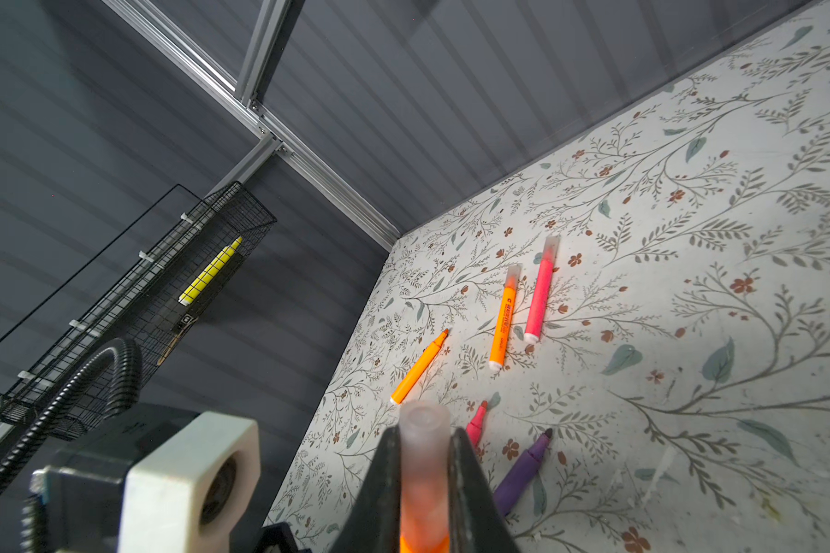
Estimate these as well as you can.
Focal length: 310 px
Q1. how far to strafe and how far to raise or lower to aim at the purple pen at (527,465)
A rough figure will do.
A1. right 3 in, then down 6 in

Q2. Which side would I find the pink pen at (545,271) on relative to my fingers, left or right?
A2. right

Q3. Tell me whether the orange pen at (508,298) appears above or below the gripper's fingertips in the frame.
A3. above

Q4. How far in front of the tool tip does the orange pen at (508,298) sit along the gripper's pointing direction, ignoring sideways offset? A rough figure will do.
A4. approximately 10 in

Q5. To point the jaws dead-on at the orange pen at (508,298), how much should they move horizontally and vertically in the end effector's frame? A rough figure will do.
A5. right 4 in, then down 4 in

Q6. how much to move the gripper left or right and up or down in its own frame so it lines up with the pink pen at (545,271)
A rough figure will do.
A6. right 6 in, then down 3 in

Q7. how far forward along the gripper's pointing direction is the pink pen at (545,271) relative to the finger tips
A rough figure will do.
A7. approximately 10 in

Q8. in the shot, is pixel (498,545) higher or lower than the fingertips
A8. lower

